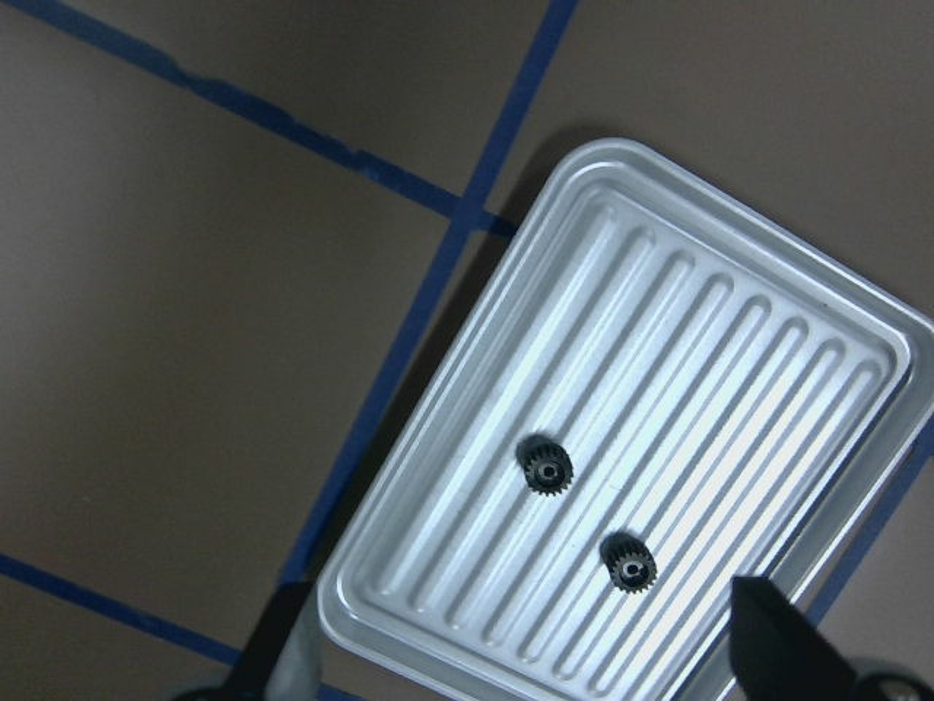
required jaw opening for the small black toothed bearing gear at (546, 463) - 0.8 in
